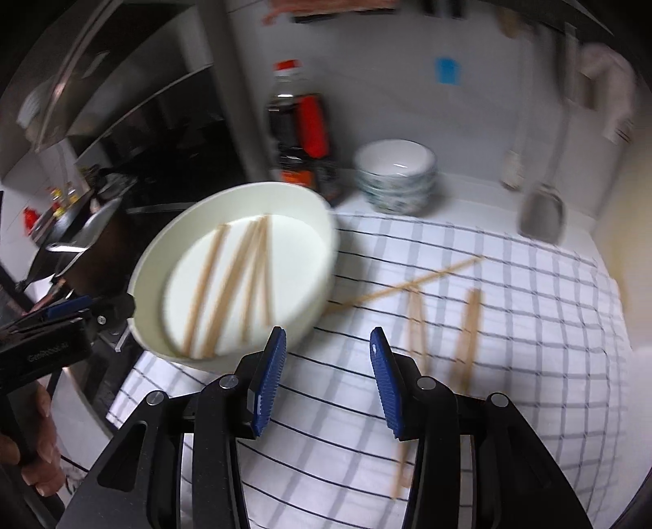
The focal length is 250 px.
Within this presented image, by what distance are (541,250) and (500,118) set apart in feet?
0.72

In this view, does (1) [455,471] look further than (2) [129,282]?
No

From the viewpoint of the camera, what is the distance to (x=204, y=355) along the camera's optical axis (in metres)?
0.26

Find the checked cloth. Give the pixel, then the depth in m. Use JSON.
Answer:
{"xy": [519, 376], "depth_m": 0.204}

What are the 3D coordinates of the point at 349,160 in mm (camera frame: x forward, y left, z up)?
(435, -41, 219)

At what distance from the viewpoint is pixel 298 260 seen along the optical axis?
32.8cm

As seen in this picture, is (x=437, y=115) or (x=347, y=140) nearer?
(x=437, y=115)

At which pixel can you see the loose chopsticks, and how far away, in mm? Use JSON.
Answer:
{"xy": [468, 325], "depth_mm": 254}

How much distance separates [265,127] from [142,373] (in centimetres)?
47.9

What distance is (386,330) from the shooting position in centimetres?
27.2

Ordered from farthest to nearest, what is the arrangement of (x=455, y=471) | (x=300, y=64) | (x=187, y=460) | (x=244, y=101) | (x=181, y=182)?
(x=181, y=182), (x=244, y=101), (x=300, y=64), (x=187, y=460), (x=455, y=471)

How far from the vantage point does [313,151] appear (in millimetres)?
339

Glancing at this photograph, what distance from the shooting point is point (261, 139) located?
0.44 metres

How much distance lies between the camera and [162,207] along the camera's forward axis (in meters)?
0.57

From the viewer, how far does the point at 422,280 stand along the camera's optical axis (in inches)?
11.96

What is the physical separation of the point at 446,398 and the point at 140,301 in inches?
14.12

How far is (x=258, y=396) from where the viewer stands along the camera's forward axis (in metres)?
0.07

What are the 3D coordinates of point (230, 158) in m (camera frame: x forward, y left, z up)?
(0.403, 0.179, 0.221)

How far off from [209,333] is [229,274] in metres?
0.09
